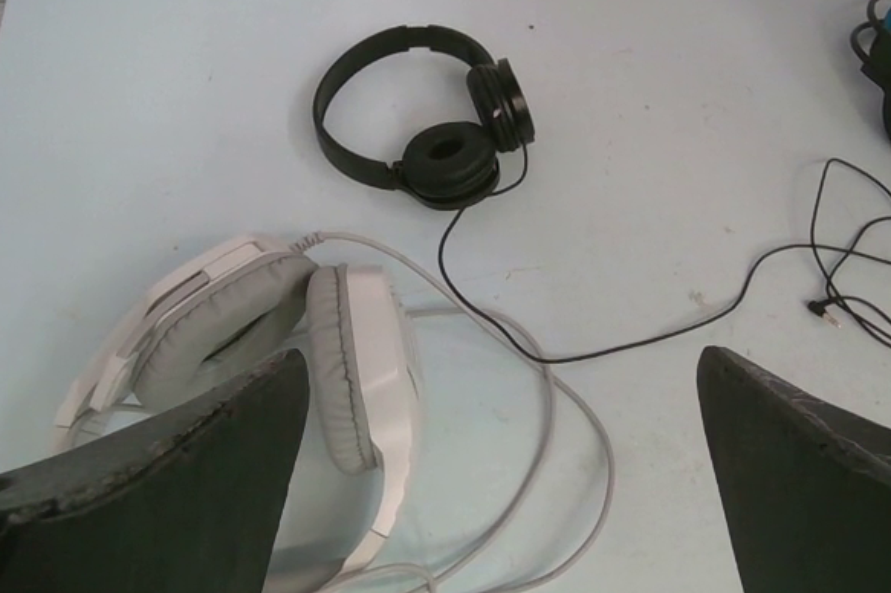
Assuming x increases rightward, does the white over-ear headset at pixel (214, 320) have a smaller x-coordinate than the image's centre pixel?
yes

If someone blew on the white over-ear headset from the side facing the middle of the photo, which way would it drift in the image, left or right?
left

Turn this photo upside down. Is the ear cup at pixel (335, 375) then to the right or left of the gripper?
right

